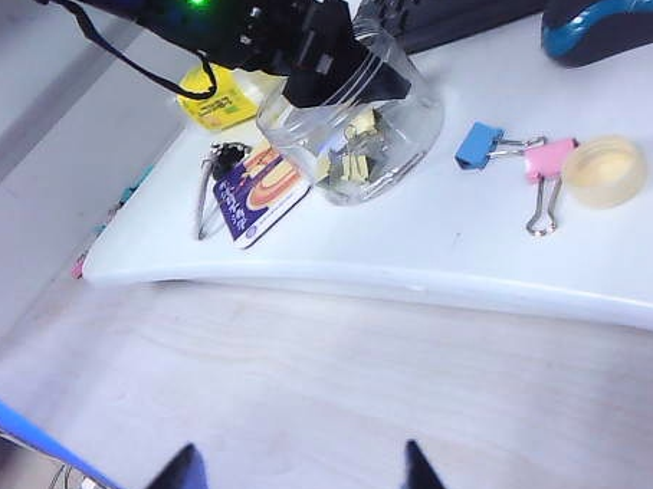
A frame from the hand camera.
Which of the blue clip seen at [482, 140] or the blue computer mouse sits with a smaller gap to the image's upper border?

the blue computer mouse

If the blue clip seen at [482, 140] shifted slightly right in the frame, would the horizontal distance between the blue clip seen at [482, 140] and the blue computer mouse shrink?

yes

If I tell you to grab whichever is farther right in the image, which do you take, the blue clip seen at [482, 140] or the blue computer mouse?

the blue computer mouse

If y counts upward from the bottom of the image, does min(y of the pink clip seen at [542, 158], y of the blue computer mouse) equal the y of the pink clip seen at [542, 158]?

yes

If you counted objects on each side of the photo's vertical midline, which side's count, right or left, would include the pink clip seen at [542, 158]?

right

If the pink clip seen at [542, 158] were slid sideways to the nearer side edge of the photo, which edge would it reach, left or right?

right

